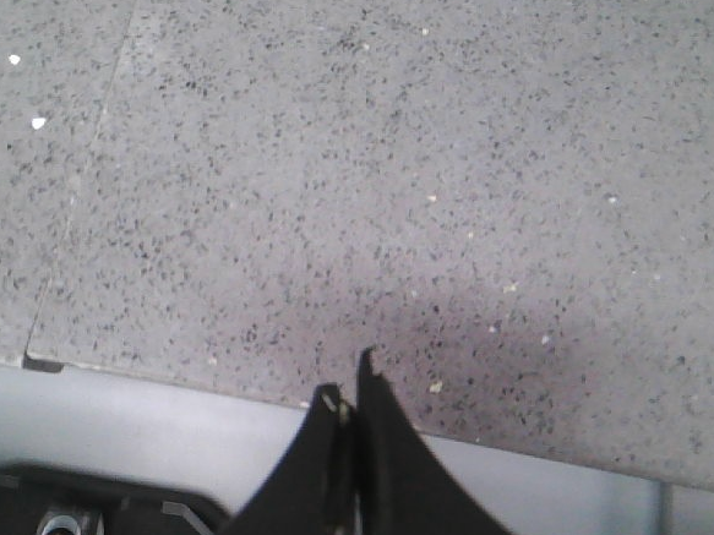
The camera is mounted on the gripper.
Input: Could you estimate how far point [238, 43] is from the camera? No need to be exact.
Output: approx. 24 cm
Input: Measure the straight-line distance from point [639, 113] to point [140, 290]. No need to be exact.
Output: approx. 21 cm
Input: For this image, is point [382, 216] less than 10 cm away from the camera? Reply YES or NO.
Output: NO
